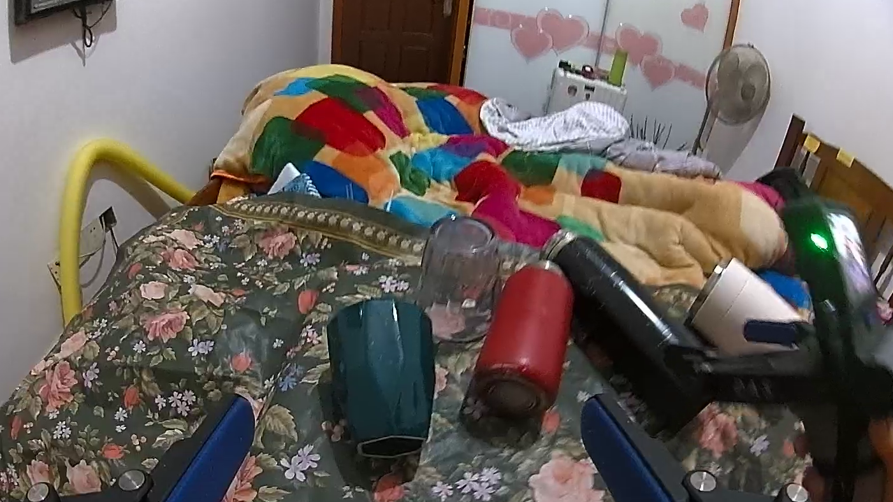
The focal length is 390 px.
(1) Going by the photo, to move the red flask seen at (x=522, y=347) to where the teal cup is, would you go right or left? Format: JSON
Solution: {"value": "left"}
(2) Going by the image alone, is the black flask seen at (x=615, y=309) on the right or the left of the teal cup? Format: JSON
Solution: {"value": "right"}
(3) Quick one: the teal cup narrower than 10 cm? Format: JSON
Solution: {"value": true}
